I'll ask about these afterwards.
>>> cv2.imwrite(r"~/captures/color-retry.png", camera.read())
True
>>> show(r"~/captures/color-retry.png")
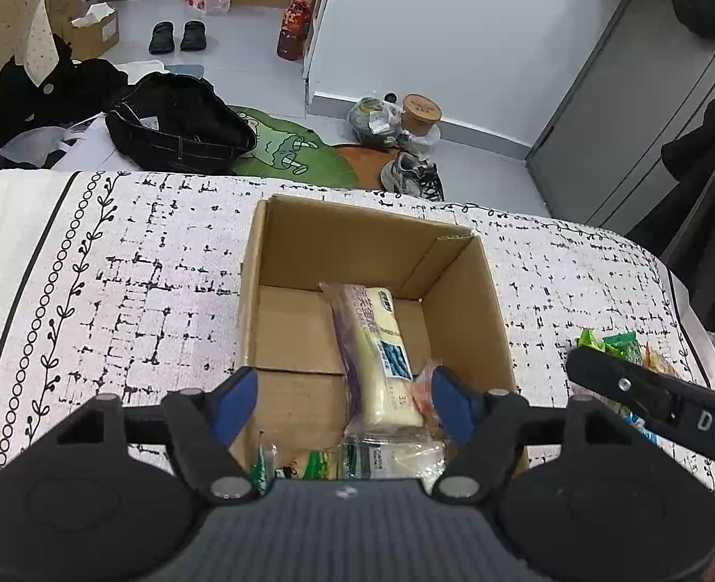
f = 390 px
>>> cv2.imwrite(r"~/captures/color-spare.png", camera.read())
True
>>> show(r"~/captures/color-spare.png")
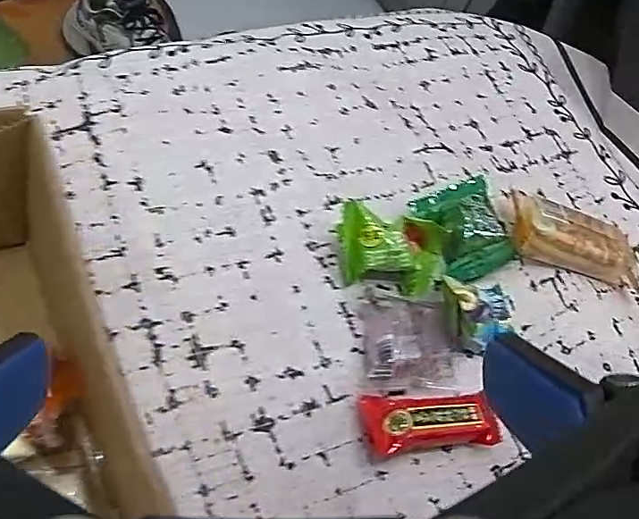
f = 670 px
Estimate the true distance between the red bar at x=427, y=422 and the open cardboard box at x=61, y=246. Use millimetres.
184 millimetres

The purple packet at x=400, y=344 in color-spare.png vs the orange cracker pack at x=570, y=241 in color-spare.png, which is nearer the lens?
the purple packet

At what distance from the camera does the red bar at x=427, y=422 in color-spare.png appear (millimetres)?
309 millimetres

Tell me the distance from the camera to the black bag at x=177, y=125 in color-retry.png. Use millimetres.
779 millimetres

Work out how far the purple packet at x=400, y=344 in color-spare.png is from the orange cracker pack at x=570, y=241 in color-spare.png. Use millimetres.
134 millimetres

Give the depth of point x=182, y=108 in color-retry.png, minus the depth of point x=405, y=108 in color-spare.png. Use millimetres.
361 millimetres

